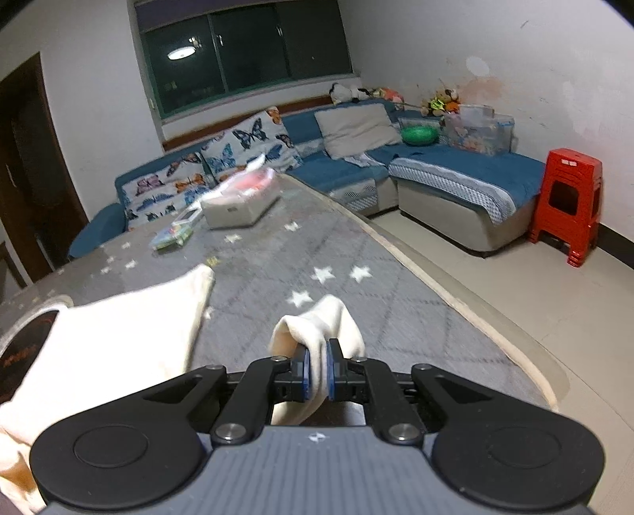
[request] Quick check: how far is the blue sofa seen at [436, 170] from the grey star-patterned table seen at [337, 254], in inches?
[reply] approx. 52.3 inches
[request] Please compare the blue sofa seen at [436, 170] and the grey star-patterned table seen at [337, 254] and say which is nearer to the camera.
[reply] the grey star-patterned table
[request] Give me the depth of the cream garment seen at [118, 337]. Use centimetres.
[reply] approx. 26.7 centimetres
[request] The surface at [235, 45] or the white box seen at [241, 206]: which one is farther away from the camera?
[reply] the surface at [235, 45]
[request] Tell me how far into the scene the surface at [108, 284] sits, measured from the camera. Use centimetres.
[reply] approx. 39.6 centimetres
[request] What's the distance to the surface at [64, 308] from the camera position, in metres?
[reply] approx. 0.372 metres
